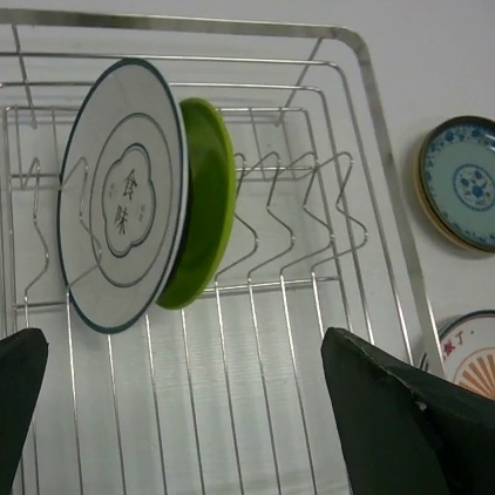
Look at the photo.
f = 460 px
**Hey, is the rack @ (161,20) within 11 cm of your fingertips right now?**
No

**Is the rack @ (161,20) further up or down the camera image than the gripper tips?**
Up

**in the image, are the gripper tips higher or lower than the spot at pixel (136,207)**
Lower

